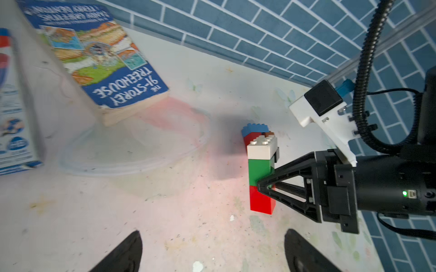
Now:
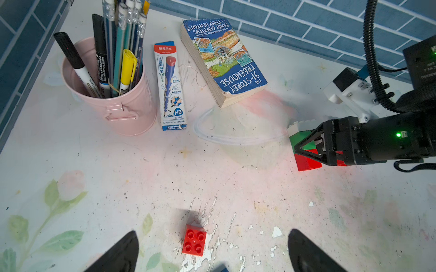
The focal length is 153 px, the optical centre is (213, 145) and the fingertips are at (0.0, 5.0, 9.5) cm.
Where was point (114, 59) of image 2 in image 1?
out of view
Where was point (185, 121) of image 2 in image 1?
[34, 156]
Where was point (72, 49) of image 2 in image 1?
out of view
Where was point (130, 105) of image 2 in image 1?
out of view
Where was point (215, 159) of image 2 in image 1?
[102, 201]
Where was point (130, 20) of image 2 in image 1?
out of view
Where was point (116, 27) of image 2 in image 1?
out of view
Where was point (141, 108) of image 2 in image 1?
out of view
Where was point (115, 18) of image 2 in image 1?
out of view
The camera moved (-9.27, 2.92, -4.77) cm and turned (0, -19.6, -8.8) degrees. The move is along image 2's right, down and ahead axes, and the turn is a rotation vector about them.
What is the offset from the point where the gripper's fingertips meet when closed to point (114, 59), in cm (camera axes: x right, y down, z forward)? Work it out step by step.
In image 1: out of view, so can't triangulate
Estimated depth ≈ 18.5 cm
Right of the camera ≈ -11.9 cm
Down from the camera ≈ -9.8 cm
From the fingertips = (right, down, depth) - fingertips = (-11.9, -9.8, 18.5) - (0.0, 5.0, 9.5) = (-11.9, -14.8, 9.0) cm
Between the fingers? no
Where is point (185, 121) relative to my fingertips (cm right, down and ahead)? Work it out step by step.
In image 1: (34, 156)
Lens distortion: small
With the camera's turn undone = (34, 156) rotated by (0, 19.6, 8.8) degrees = (125, 136)
Disparity in x = 125 - 185 = -60 px
Pixels from centre = 125 - 213 = -88 px
Depth = (focal length × move right - pixels from centre × move ahead) / disparity = (153 × (-9.27) - (-88) × (-4.77)) / (-60) = (-1418.31 - 419.76) / (-60) = -1838.07 / (-60) = 30.6 cm
Right of the camera ≈ -5.6 cm
Down from the camera ≈ -4.5 cm
From the fingertips = (right, down, depth) - fingertips = (-5.6, -4.5, 30.6) - (0.0, 5.0, 9.5) = (-5.6, -9.5, 21.1) cm
Between the fingers? no
